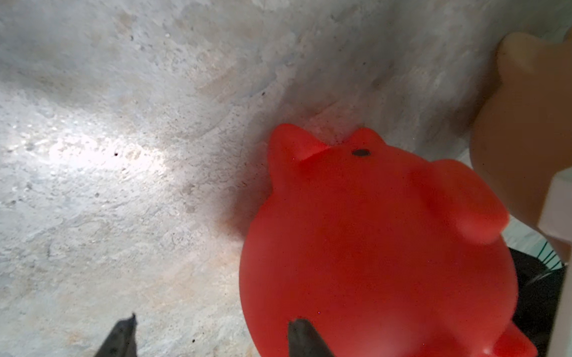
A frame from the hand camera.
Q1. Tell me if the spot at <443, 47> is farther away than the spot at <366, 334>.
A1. Yes

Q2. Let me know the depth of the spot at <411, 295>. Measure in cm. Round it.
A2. Around 13 cm.

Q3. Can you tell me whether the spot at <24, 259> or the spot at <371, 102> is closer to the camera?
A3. The spot at <24, 259> is closer.

